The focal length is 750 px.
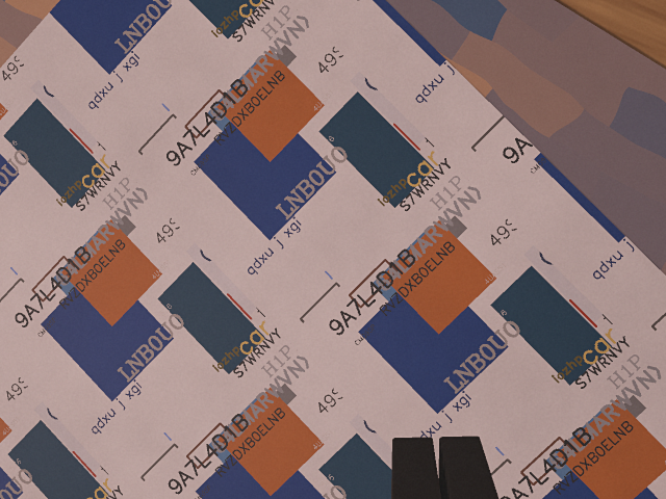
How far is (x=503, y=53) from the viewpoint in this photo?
208 millimetres

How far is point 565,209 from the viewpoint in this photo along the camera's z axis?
20.6cm

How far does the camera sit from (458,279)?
213mm

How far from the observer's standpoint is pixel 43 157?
0.236m

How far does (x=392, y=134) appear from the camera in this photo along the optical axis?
215 mm

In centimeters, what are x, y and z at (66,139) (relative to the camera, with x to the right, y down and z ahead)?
(-8.2, -3.4, 23.4)

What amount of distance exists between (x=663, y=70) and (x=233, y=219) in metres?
0.129

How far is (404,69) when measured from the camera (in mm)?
214

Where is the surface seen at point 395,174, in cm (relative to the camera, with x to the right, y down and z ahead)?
(1.8, -2.2, 21.5)

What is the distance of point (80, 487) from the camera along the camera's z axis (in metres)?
0.237

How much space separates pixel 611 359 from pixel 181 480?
0.435 feet

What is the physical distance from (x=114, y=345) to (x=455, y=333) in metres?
0.104

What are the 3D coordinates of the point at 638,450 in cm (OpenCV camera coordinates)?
(8.5, 5.6, 20.5)

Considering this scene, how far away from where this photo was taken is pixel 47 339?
238 millimetres

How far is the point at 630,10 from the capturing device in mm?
203

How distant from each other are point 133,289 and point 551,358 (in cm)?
12.6

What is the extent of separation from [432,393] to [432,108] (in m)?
0.082
